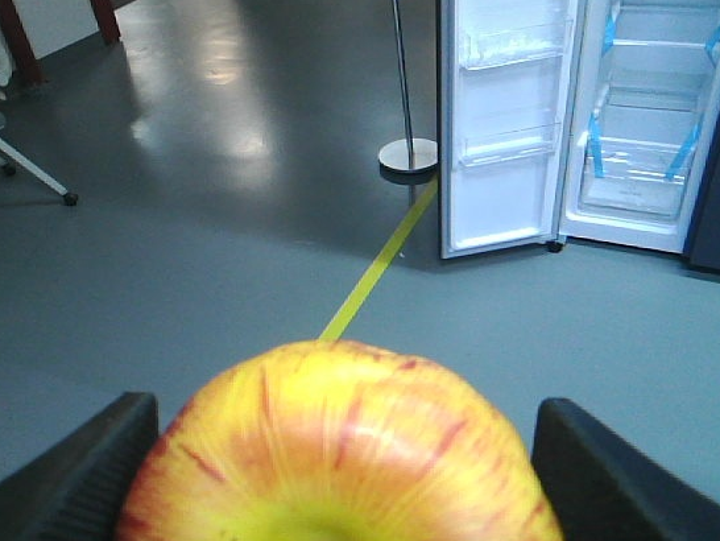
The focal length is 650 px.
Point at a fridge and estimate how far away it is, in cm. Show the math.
Pixel: (582, 90)
Opposite edges: (439, 121), (715, 121)
Apparent span = 715 - 439 = 276 px
Actual span ≈ 72.8 cm
Distance from the camera = focal length · actual span / apparent span = 650 · 72.8 / 276 = 171.4 cm
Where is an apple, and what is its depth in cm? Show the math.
Pixel: (342, 479)
Opposite edges: (136, 478), (537, 478)
Apparent span = 537 - 136 = 401 px
Actual span ≈ 5.9 cm
Distance from the camera = focal length · actual span / apparent span = 650 · 5.9 / 401 = 9.6 cm
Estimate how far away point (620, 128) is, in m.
2.026
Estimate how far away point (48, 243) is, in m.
2.451
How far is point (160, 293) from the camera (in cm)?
214.1
